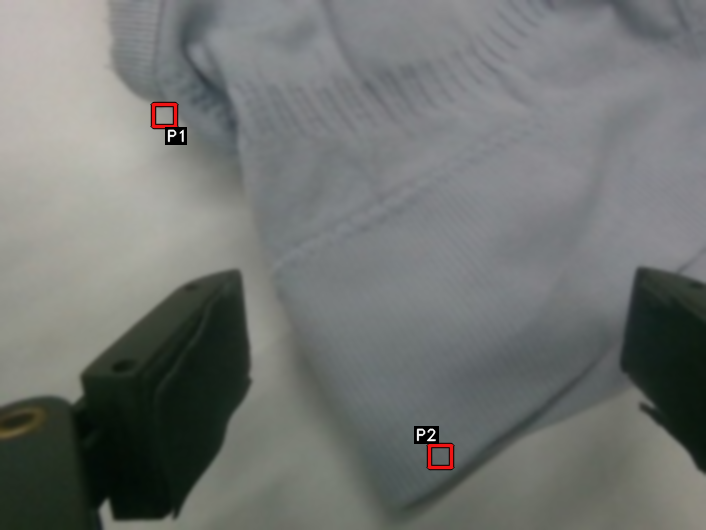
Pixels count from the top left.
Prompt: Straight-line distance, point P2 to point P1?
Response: About 131 millimetres.

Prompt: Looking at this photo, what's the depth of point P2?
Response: Approximately 91 millimetres.

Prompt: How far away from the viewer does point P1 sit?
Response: About 157 millimetres from the camera.

